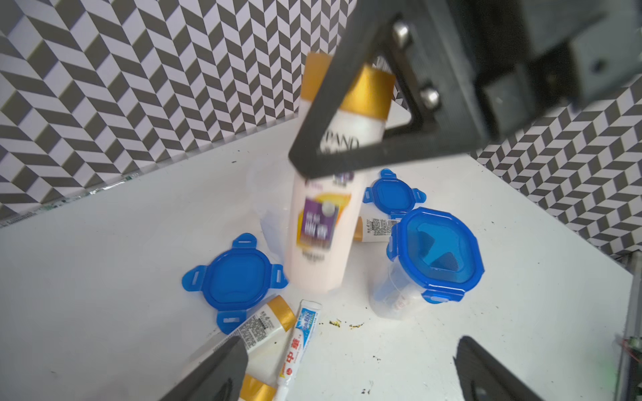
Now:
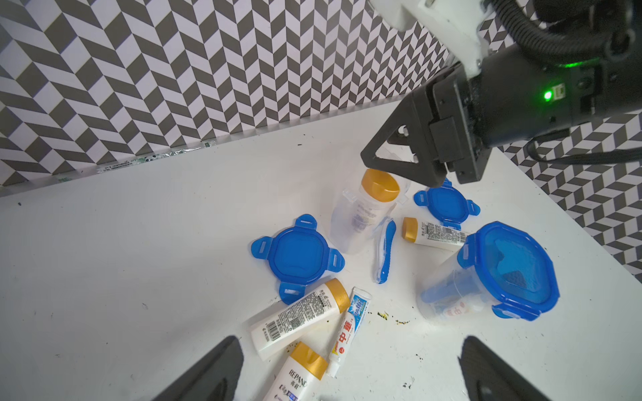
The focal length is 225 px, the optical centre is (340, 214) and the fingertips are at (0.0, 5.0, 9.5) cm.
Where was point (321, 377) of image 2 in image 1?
out of view
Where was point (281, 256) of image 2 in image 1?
[218, 284]
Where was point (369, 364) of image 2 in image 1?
[323, 378]
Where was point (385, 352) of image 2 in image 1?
[340, 362]
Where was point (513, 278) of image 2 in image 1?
[444, 260]
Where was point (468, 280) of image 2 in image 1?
[399, 272]
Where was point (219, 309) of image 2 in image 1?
[150, 357]
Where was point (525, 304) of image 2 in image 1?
[448, 287]
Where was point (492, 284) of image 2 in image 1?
[414, 272]
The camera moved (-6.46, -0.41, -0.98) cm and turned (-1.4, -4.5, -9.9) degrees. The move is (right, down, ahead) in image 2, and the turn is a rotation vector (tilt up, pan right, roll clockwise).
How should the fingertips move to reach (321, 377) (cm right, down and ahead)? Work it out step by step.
In image 1: out of view, so can't triangulate
Depth ~ 25.2 cm
Right of the camera ~ -2.2 cm
Down from the camera ~ 17.1 cm
From the fingertips = (right, down, depth) - fingertips = (-2.2, 17.1, 25.2) - (0.0, 5.0, 9.5) = (-2.2, 12.1, 15.7) cm
Between the fingers? no
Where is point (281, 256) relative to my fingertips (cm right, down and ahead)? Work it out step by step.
In image 1: (218, 284)
Lens distortion: small
With the camera's turn undone = (218, 284) rotated by (1.4, 4.5, 9.9) degrees = (231, 256)
Parallax in x = 231 - 281 = -50 px
Pixels from centre = 231 - 340 = -109 px
Depth = (focal length * move right - pixels from centre * move ahead) / parallax = (225 * (-6.46) - (-109) * (-0.98)) / (-50) = (-1453.5 - 106.82) / (-50) = -1560.32 / (-50) = 31.2 cm
Right of the camera ~ -8.2 cm
Down from the camera ~ 5.5 cm
From the fingertips = (right, down, depth) - fingertips = (-8.2, 5.5, 31.2) - (0.0, 5.0, 9.5) = (-8.2, 0.5, 21.7) cm
Between the fingers? no
